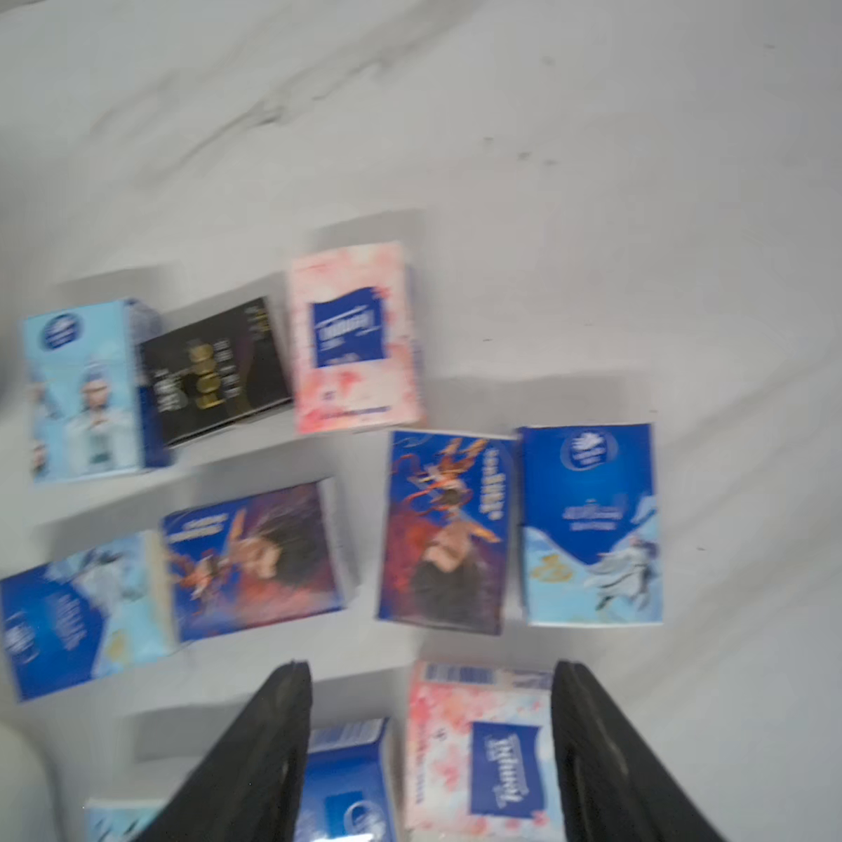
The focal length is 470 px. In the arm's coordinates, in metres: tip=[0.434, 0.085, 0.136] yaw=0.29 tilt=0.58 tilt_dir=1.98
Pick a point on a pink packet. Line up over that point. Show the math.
Pink packet: pixel (478, 752)
Going straight down, the gripper lands at: (453, 586)
Offset right in the image ≈ 0.009 m
Offset up in the image ≈ -0.059 m
Image right, in the arm's axes = (cos(yaw), sin(yaw)) = (cos(0.29), sin(0.29)) = (0.958, 0.286)
Image up, in the arm's axes = (-sin(yaw), cos(yaw)) = (-0.286, 0.958)
Move = offset right * image right + offset up * image up = 0.009 * (0.958, 0.286) + (-0.059) * (-0.286, 0.958) = (0.025, -0.054) m
New position = tip + move = (0.434, 0.085) + (0.025, -0.054) = (0.459, 0.031) m
Distance to move = sqrt(0.025^2 + (-0.054)^2) = 0.060 m
Lined up before moving (within 0.02 m)? 0.060 >= 0.02, so no
